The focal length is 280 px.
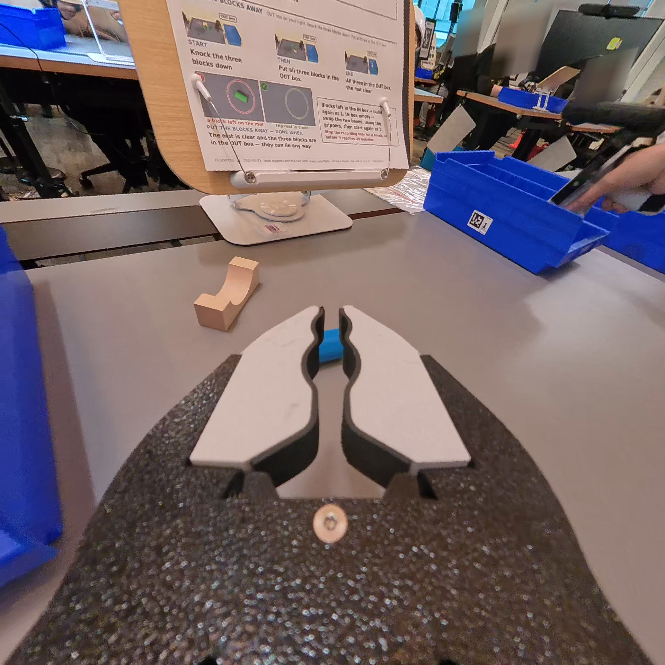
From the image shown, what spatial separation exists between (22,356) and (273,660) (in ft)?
0.857

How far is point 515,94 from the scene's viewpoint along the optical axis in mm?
2575

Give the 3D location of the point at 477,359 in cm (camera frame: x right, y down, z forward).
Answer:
(16.4, 3.1, 31.5)

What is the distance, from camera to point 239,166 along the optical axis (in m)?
0.299

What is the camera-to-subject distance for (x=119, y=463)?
19.2cm

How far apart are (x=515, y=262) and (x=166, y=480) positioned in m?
0.582

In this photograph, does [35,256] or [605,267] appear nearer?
[35,256]

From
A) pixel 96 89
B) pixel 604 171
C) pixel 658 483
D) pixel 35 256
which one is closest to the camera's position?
pixel 658 483

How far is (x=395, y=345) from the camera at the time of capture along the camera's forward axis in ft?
0.323

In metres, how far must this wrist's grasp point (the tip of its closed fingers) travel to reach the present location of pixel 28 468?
0.182

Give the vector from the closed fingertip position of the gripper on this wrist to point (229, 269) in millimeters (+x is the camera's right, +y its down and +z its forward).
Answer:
(-117, -61, 177)

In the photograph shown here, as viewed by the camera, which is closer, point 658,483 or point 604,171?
point 658,483

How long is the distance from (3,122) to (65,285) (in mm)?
1588

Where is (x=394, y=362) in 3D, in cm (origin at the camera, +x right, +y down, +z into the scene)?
(2.0, 1.0, 9.1)

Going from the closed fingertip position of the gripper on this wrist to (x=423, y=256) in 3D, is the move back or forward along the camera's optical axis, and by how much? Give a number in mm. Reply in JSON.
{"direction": "forward", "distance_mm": 316}

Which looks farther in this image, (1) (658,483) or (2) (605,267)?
(2) (605,267)

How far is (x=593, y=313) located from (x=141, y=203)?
708 millimetres

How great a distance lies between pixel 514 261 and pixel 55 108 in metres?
4.373

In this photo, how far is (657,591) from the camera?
18.9 cm

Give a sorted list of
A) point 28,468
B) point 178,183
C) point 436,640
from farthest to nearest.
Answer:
point 178,183 > point 28,468 > point 436,640

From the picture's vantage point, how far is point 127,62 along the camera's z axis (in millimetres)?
1102

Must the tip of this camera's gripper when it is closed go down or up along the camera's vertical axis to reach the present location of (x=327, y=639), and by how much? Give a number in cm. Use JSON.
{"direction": "down", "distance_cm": 5.2}

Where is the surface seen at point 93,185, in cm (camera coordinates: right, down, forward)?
(-161.3, -99.3, 188.5)

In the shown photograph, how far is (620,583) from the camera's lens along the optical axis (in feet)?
0.619

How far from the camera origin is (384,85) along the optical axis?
36.8 centimetres

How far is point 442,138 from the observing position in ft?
9.910
